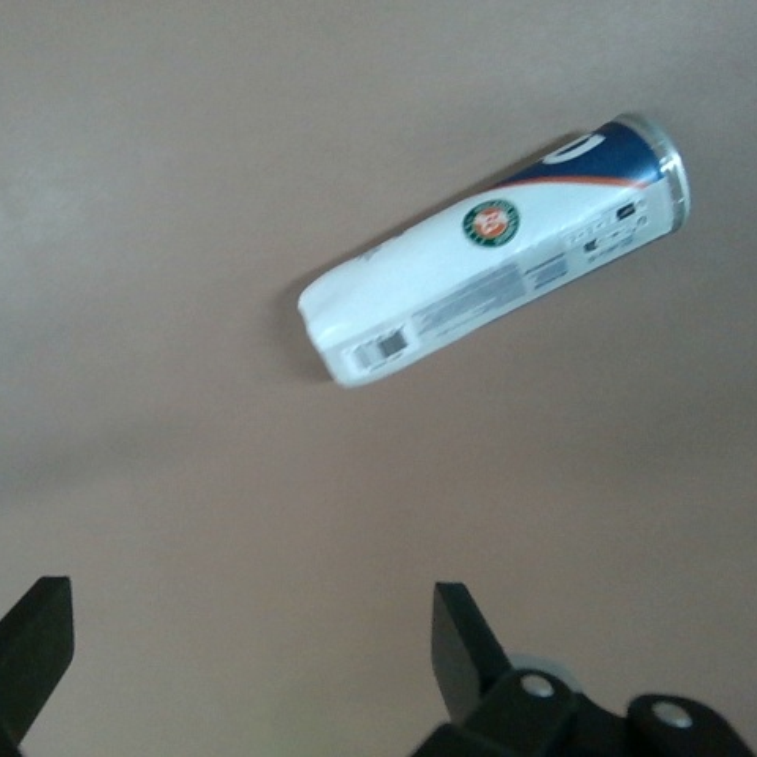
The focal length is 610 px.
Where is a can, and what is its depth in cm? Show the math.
Location: (611, 190)
Edges: (312, 342), (678, 157)
Span in the image = √((678 − 312)² + (342 − 157)²) = 410 px
Physical span ≈ 21.8 cm
Distance = focal length × physical span ÷ span in the image = 610 × 21.8 ÷ 410 = 32.4 cm
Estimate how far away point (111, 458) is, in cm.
46.2
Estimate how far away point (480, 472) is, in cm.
46.1
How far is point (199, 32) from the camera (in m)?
0.363
